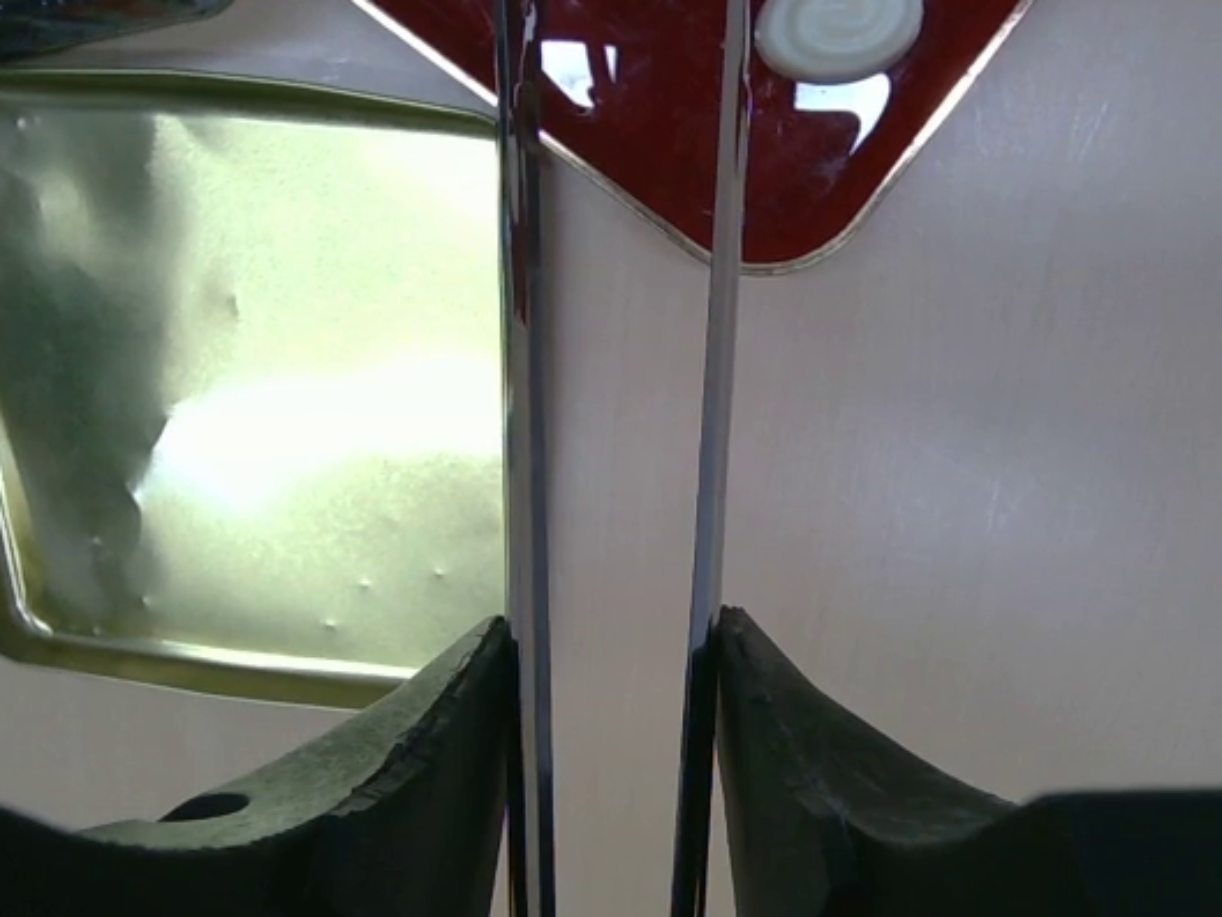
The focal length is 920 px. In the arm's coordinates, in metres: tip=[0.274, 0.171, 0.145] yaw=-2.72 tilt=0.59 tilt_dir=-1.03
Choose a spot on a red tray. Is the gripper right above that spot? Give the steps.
Red tray: pixel (635, 21)
Where the gripper would land: (661, 463)
Gap right in the image ≈ -0.005 m
Gap up in the image ≈ 0.113 m
Image right, in the arm's axes = (cos(yaw), sin(yaw)) = (cos(-2.72), sin(-2.72)) = (-0.912, -0.409)
Image up, in the arm's axes = (-sin(yaw), cos(yaw)) = (0.409, -0.912)
Move = gap right · image right + gap up · image up = -0.005 · (-0.912, -0.409) + 0.113 · (0.409, -0.912) = (0.051, -0.101) m
Goal = tip + move = (0.274, 0.171) + (0.051, -0.101) = (0.325, 0.070) m
Distance to move = √(0.051² + (-0.101)²) = 0.113 m
Lined up (within 0.02 m)? 0.113 ≥ 0.02, so no
